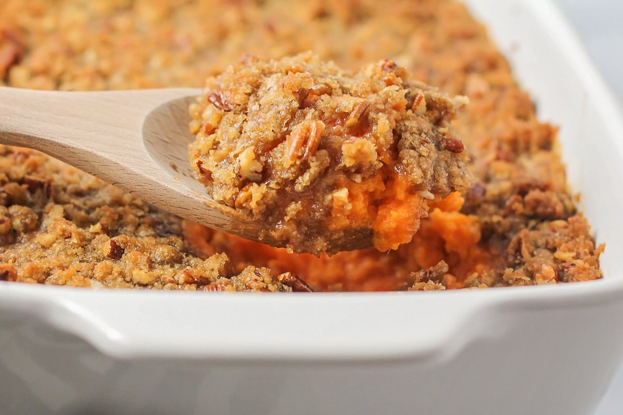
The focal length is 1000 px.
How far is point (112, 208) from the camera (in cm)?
32.6
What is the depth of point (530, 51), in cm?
40.7
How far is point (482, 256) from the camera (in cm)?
34.1
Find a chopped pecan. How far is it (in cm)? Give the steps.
Pixel: (305, 139)
Opposite edges: (289, 158), (320, 121)
Size in pixels = sqrt((320 - 289)^2 + (158 - 121)^2) = 48 px
True size ≈ 1.4 cm
Distance from the camera = focal length * true size / size in pixels = 1000 * 1.4 / 48 = 29.2 cm
